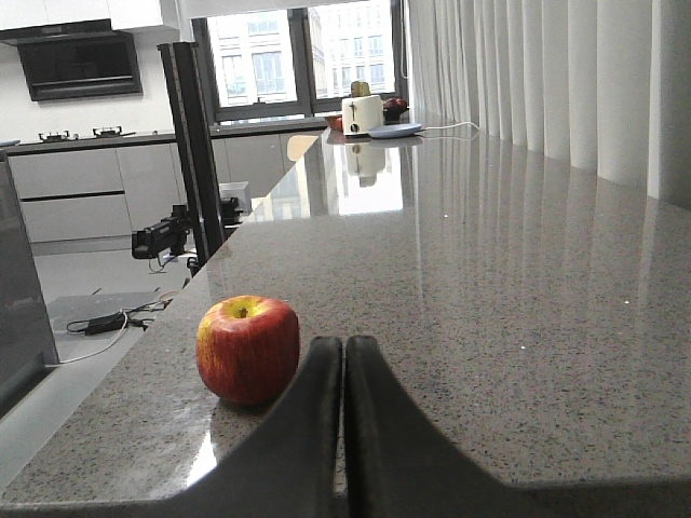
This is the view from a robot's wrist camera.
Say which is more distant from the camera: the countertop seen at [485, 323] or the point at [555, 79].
point at [555, 79]

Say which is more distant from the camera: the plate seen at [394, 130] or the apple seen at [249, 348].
plate

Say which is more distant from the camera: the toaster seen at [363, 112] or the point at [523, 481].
toaster seen at [363, 112]

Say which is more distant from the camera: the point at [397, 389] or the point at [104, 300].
point at [104, 300]

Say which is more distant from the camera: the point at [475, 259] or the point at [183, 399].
point at [475, 259]

